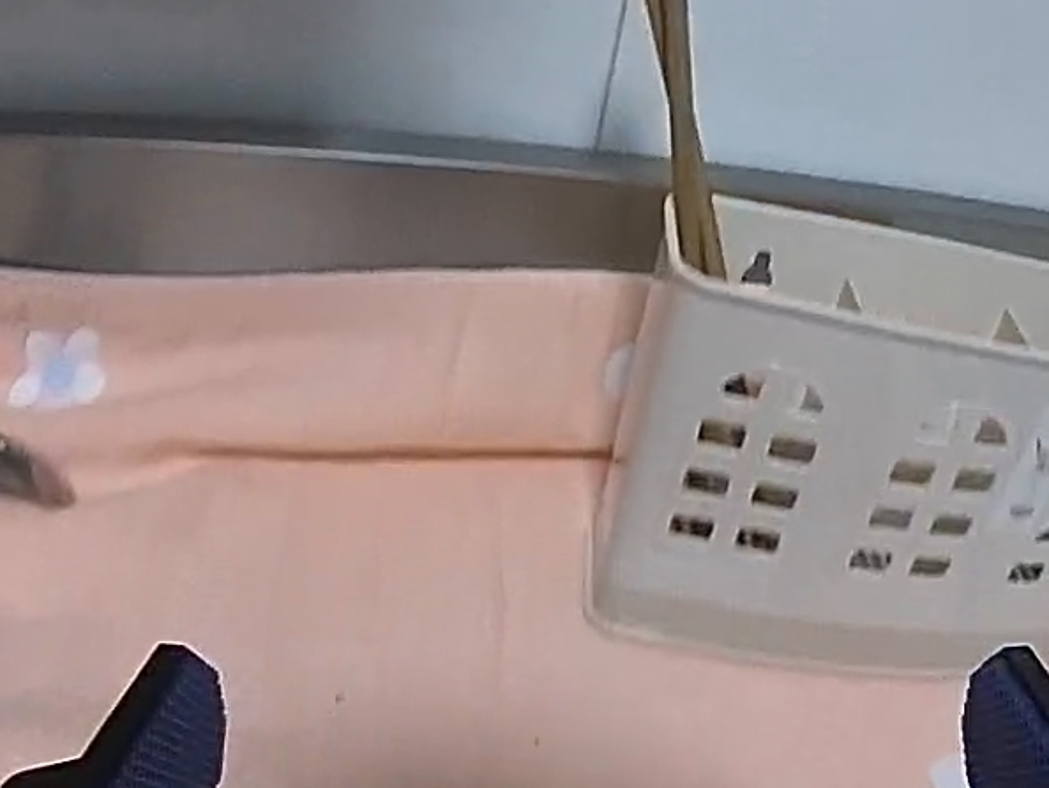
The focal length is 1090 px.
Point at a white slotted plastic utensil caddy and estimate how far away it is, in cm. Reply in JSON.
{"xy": [862, 467], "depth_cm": 32.9}
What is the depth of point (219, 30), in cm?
38.5
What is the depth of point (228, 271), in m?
0.412
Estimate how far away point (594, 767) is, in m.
0.325
